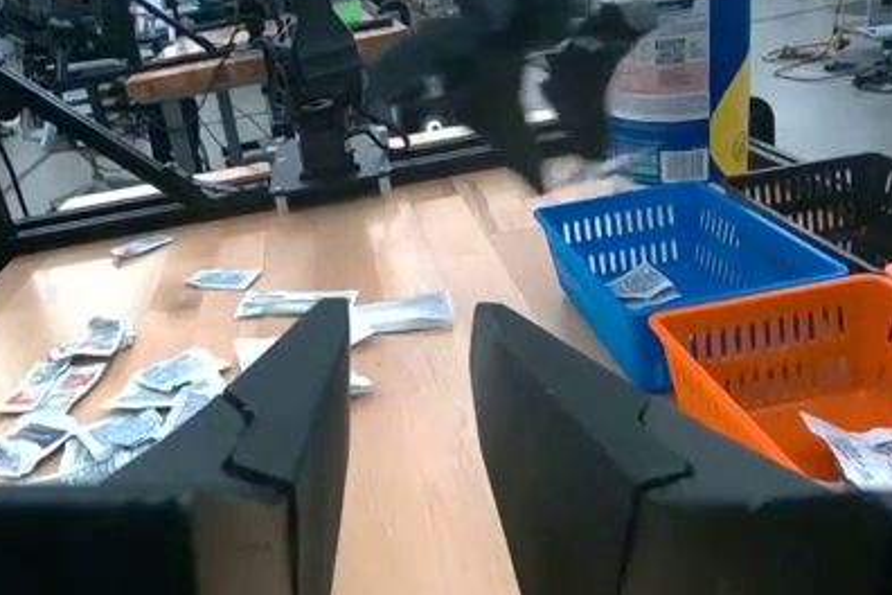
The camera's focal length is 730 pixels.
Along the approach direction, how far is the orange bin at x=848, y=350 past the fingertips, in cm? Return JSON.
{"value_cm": 21.5}
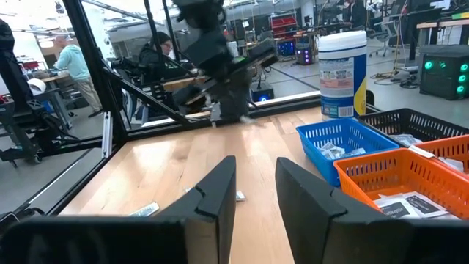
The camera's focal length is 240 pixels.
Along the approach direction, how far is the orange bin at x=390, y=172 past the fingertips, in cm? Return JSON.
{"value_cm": 22.3}
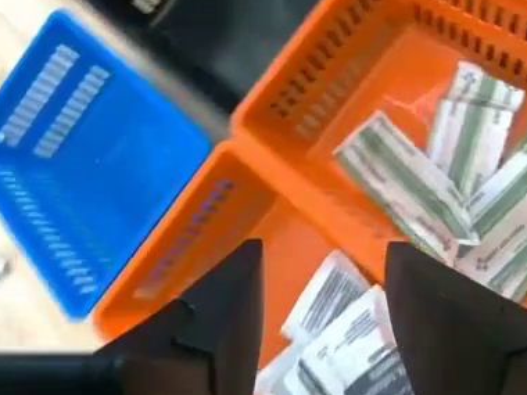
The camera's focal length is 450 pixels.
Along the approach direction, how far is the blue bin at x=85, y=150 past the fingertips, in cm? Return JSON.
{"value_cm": 20.3}
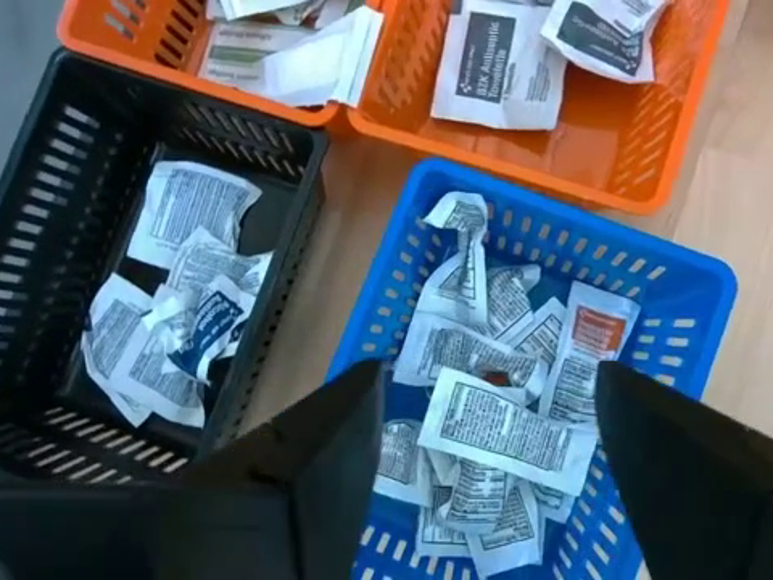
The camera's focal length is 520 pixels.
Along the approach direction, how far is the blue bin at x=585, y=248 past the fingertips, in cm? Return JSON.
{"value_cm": 8.6}
